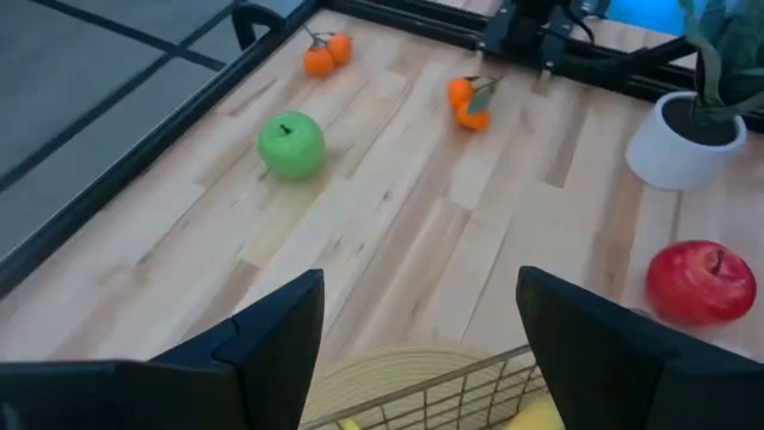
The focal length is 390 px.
The real-world width of the green apple is close to 3 in.
